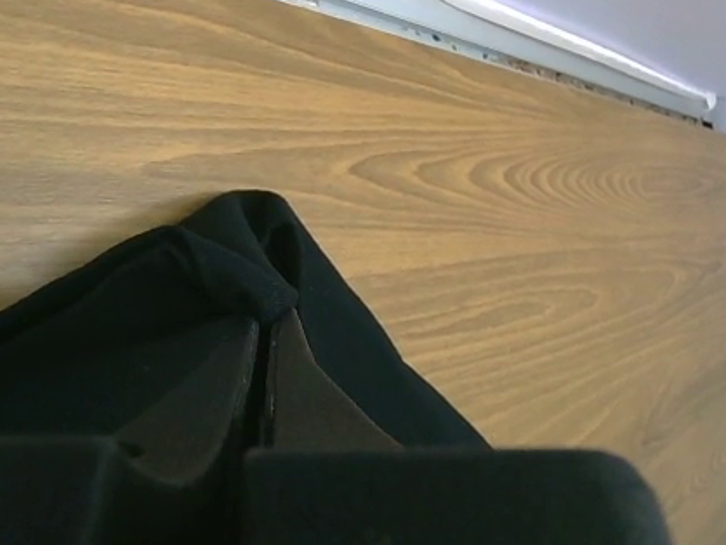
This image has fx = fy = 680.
(1) which is deeper the spot at (278,33) or the spot at (457,250)
Solution: The spot at (457,250).
(2) Tell me the distance from the viewpoint to the spot at (624,193).
Solution: 51.1 centimeters.
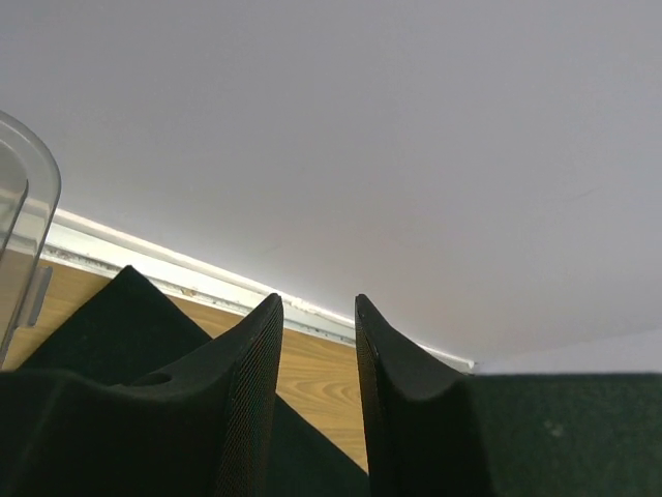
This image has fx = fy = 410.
(3) which is deeper the spot at (492,221) or the spot at (477,156)
Solution: The spot at (492,221).
(4) Tell me the distance from the viewpoint to the spot at (334,273).
Solution: 48.5 centimeters.
